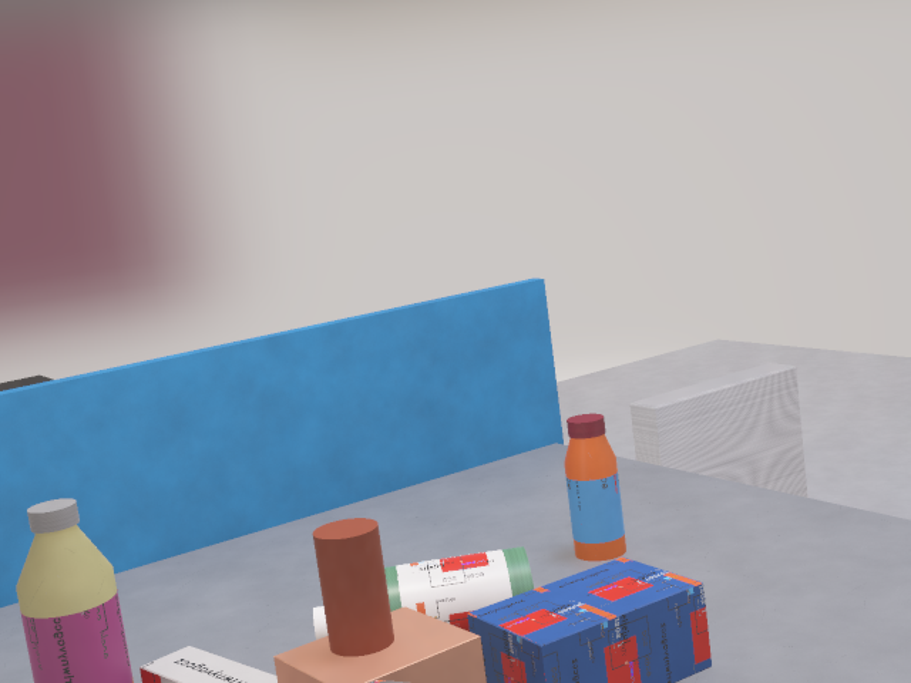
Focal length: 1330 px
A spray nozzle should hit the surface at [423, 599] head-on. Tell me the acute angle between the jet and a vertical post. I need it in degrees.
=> Around 55°.
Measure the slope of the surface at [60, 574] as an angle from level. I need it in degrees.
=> Around 61°.
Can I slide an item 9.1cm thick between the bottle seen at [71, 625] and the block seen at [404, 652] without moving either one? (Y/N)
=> Y.
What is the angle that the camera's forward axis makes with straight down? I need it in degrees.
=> Around 81°.
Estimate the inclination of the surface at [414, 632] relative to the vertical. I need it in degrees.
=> Around 90°.
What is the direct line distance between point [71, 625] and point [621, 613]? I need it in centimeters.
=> Around 33.7cm.
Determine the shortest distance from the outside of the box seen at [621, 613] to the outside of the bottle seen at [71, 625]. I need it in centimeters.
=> Around 22.1cm.
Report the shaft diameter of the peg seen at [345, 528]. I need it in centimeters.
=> Around 3.7cm.
